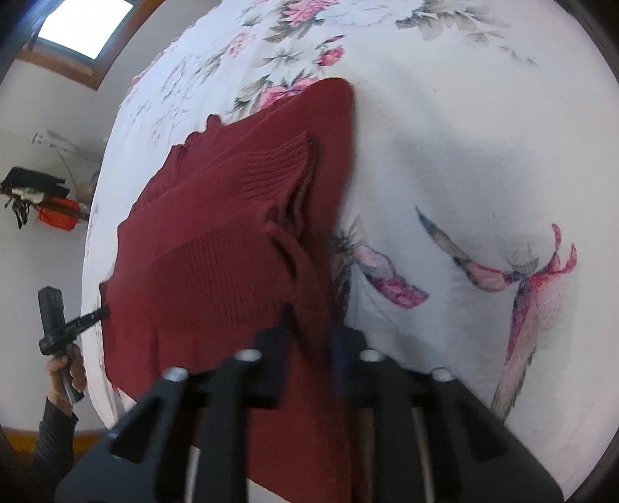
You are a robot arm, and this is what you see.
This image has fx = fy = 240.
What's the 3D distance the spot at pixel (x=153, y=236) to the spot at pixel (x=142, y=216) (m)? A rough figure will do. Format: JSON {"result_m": 0.07}
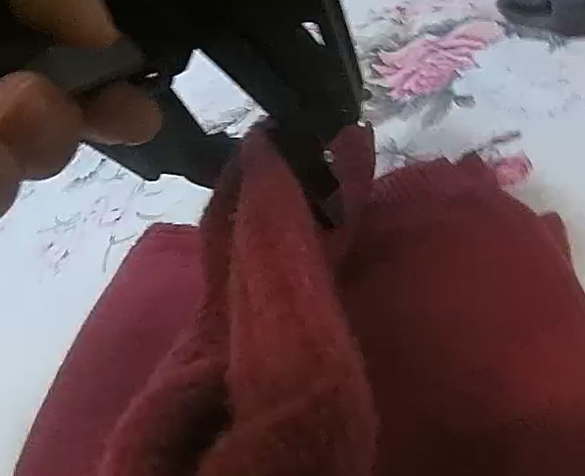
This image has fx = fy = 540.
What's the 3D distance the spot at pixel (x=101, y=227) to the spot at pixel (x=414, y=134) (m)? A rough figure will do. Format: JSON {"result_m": 0.31}
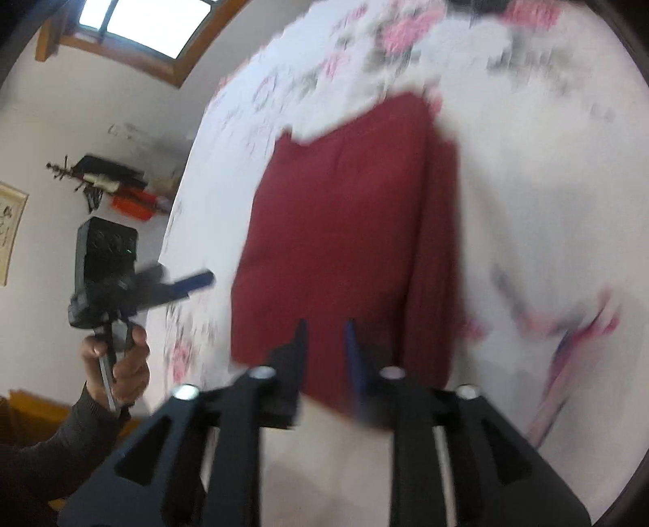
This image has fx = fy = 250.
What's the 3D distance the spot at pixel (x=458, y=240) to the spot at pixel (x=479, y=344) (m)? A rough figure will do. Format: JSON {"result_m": 0.08}
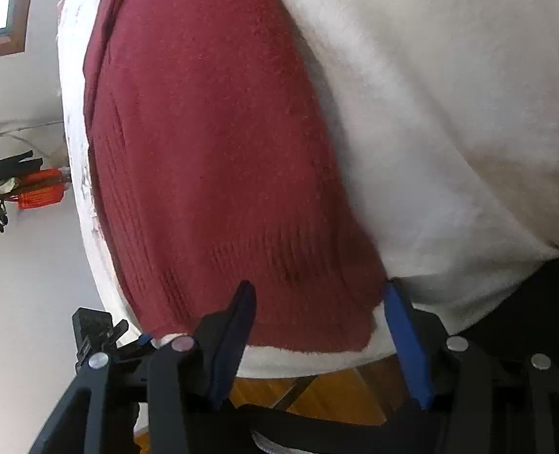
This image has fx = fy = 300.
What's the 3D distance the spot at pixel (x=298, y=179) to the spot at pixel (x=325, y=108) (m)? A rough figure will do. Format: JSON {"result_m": 0.04}
